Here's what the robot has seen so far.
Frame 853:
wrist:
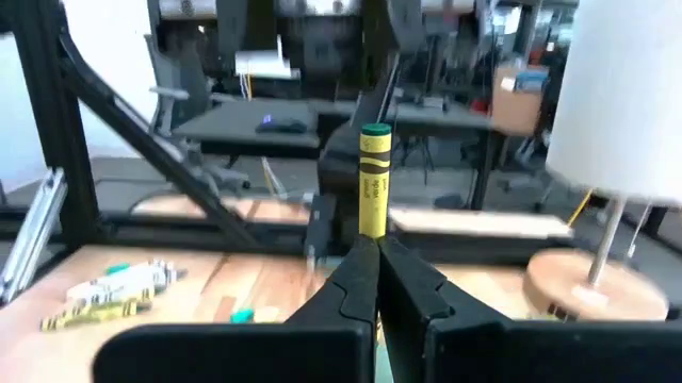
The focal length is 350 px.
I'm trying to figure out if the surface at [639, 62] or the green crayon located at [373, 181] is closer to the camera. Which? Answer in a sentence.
The nearer one is the green crayon located at [373, 181].
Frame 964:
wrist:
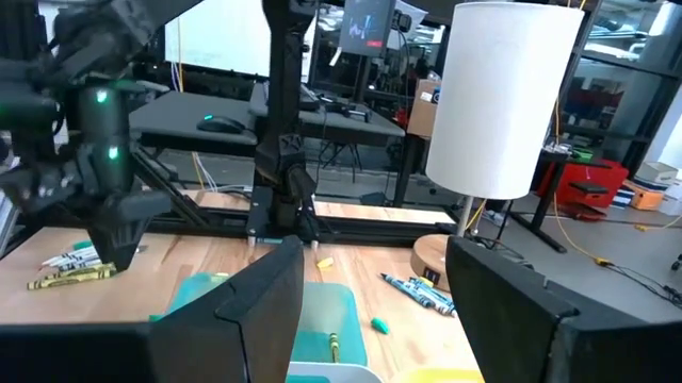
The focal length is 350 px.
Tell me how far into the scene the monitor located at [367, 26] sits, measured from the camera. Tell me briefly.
107.0 cm or so.
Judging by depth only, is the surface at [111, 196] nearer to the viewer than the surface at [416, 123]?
Yes.
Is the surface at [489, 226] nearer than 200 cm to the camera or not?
No.
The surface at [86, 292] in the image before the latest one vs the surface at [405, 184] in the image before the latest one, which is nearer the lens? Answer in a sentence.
The surface at [86, 292] in the image before the latest one sits closer.
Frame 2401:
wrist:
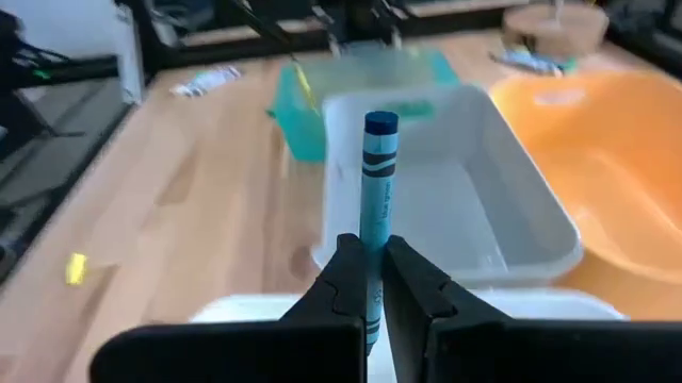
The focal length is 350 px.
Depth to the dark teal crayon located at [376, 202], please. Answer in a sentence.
The camera is 9.1 cm from the dark teal crayon located at [376, 202].
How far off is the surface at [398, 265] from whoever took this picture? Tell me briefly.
Roughly 8.2 cm from the viewpoint.
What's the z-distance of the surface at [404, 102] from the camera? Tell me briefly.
31.4 cm, roughly.
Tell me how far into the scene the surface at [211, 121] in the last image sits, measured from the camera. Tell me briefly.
Roughly 45.8 cm from the viewpoint.
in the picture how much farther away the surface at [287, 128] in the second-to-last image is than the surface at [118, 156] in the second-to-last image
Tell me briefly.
16.9 cm farther.
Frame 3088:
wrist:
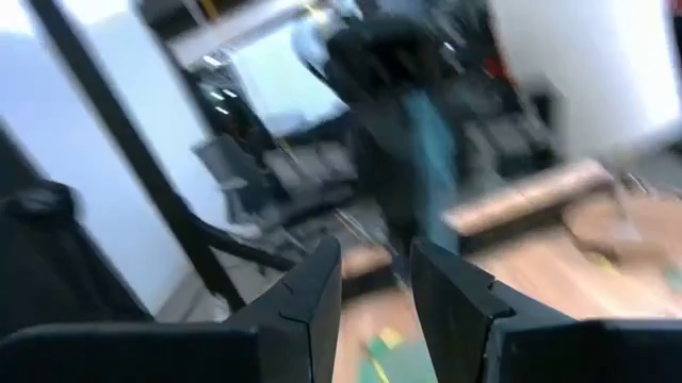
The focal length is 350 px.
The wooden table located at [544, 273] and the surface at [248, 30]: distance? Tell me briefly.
Just about 298.6 cm.
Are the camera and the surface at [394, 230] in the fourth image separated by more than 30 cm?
Yes.
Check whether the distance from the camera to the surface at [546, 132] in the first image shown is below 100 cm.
No.
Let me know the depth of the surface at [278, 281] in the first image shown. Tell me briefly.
Depth: 42.5 cm.
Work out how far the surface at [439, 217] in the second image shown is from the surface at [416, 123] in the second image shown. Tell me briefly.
roughly 154.2 cm
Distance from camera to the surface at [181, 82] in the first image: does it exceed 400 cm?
No.
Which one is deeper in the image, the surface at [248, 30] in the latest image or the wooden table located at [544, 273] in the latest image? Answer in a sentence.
That's the surface at [248, 30] in the latest image.
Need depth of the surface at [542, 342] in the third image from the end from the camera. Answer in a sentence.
It's roughly 6.2 cm from the lens.
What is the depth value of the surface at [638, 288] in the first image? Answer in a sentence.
The depth is 40.1 cm.
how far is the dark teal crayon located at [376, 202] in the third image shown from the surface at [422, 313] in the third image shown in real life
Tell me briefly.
Around 3.5 cm.
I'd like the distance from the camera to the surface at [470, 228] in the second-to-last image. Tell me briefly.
Maybe 28.4 cm.
